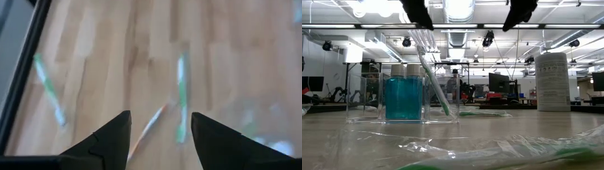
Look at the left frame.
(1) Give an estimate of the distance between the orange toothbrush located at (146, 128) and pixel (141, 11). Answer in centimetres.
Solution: Straight line: 28.3 centimetres.
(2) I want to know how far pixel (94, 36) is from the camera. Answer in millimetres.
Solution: 426 millimetres from the camera.
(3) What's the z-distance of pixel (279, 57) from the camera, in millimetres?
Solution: 383 millimetres, roughly.
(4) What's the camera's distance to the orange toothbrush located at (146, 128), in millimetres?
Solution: The camera is 344 millimetres from the orange toothbrush located at (146, 128).
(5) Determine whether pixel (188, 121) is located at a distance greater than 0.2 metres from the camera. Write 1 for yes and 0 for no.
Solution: 1
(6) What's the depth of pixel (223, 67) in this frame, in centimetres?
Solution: 38.3 centimetres from the camera.
